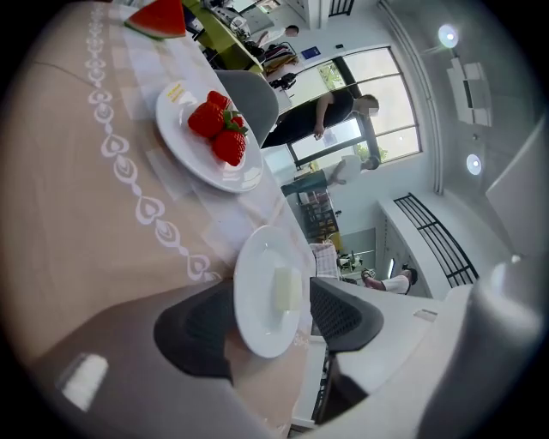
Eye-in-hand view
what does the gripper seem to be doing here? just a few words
gripping or handling a white plate

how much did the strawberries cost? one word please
unknown

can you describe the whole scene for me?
a dark two-fingered gripper is at a white plate with a small pale block on it, over a table with a tan patterned covering. another plate holds red strawberries, and there's a piece of watermelon near the table's far end. behind it is a bright room with large windows and a few people, and the view looks tilted.

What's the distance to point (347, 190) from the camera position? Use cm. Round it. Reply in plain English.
About 366 centimeters.

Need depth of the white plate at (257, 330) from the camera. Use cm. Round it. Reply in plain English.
About 11 centimeters from the camera.

